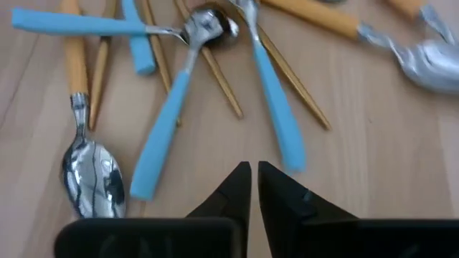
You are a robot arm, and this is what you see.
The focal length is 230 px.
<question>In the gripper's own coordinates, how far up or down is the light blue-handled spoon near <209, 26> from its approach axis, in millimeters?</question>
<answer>67 mm up.</answer>
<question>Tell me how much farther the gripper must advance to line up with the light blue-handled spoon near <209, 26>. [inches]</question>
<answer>~3.6 in.</answer>
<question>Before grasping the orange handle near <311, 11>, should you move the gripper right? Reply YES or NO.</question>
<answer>YES.</answer>
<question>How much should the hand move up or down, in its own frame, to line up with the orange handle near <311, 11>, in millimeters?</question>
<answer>79 mm up.</answer>
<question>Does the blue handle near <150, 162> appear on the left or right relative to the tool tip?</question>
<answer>Left.</answer>
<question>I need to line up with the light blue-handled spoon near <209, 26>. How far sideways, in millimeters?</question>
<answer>27 mm left.</answer>
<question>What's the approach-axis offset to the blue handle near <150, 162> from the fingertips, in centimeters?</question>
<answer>~3.1 cm.</answer>
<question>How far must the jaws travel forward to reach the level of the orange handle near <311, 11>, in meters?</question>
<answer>~0.100 m.</answer>
